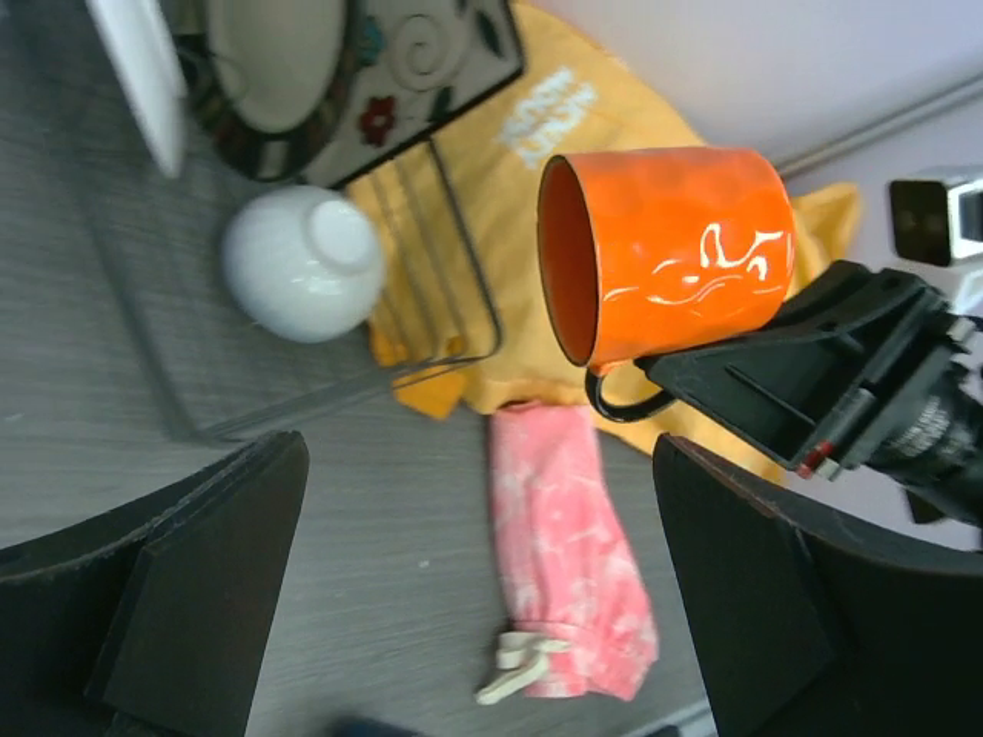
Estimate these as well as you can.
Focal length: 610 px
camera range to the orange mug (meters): 0.224
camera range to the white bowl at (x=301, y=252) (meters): 0.408
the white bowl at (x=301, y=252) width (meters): 0.112
